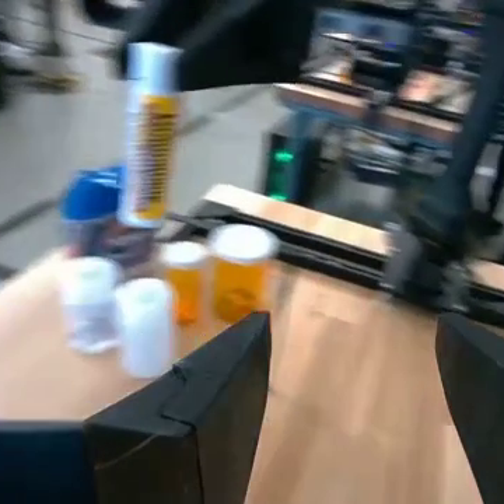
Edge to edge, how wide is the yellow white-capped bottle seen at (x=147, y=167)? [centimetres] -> Around 1.7 centimetres across.
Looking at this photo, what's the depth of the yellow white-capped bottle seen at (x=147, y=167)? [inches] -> Close to 7.0 inches.
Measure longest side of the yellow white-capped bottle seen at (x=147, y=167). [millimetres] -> Around 71 millimetres, longest side.
